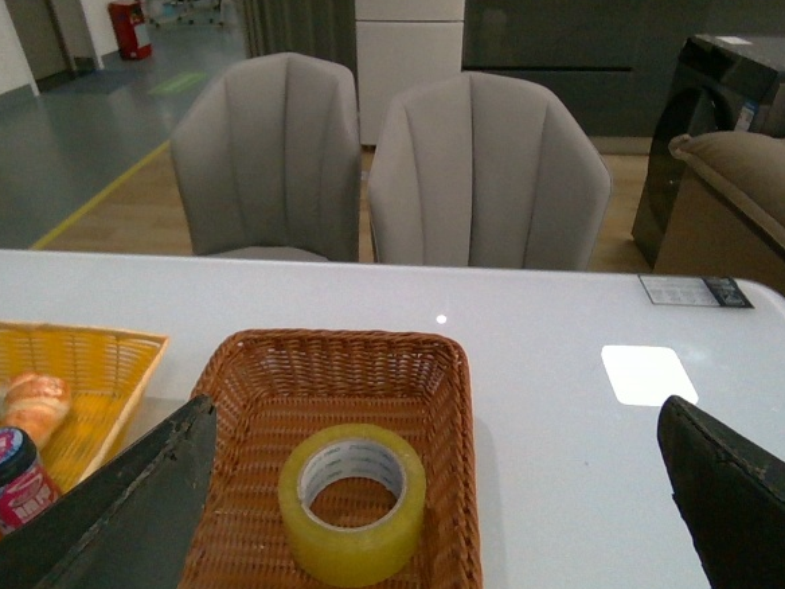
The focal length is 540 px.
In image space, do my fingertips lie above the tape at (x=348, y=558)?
Yes.
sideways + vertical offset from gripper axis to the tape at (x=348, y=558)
It's 39 mm to the left and 278 mm down in the gripper's frame.
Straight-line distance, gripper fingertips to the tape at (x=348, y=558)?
About 319 mm straight-line.
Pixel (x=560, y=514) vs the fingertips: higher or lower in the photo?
Pixel (x=560, y=514) is lower in the photo.
